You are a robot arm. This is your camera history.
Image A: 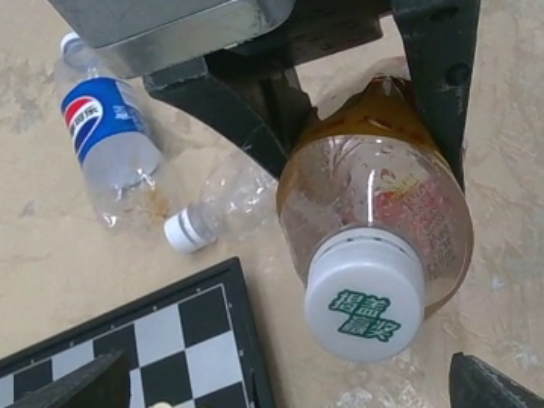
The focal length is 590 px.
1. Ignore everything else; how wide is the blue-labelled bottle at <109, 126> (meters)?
0.056 m
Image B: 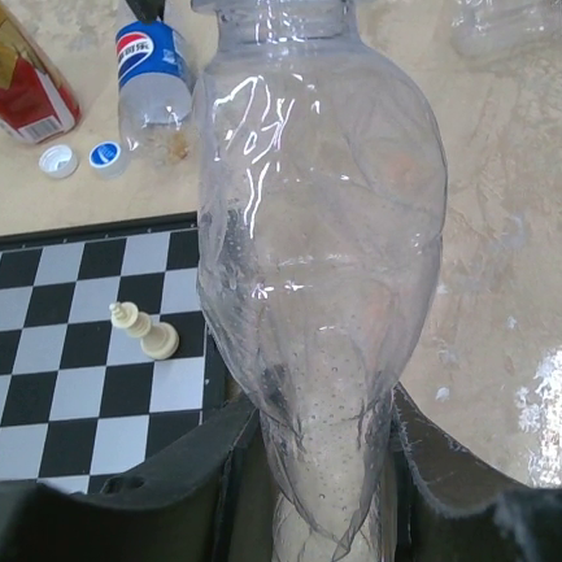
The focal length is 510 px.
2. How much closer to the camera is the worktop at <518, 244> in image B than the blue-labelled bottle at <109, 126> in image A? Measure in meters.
0.078 m
